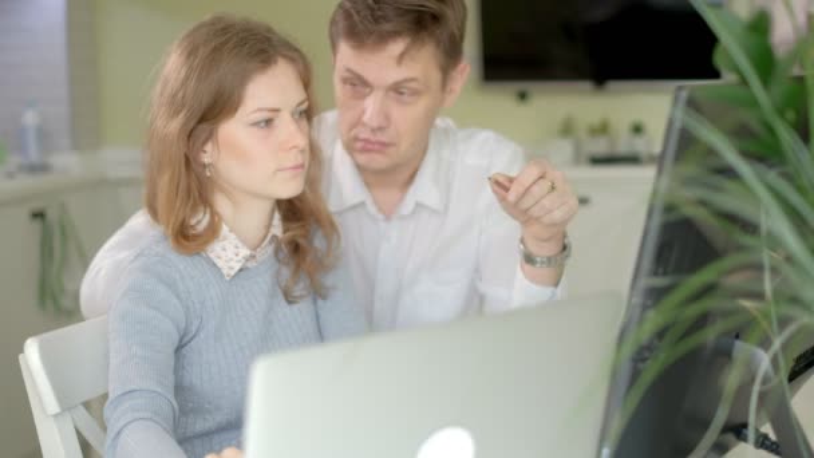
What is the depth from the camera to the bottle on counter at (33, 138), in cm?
380.2
